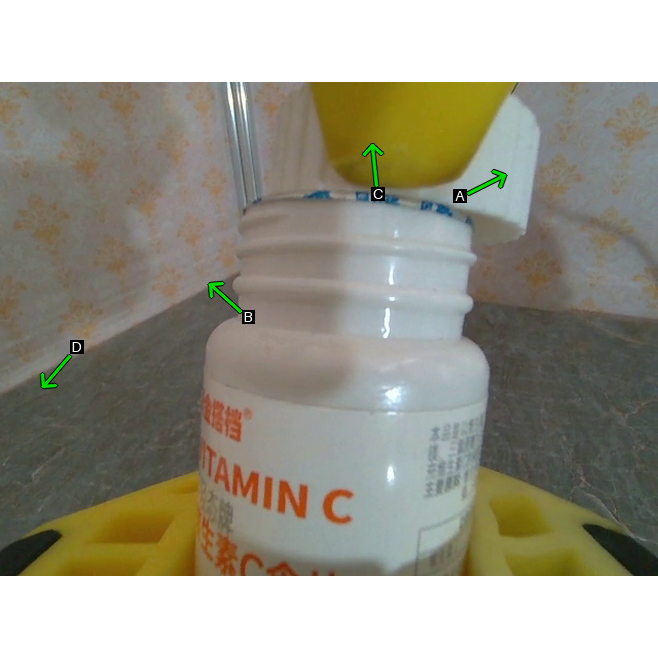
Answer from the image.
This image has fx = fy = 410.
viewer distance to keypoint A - 5 cm.
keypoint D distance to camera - 44 cm.
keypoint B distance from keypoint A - 68 cm.
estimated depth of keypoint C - 4 cm.
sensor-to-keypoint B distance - 70 cm.
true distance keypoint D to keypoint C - 51 cm.
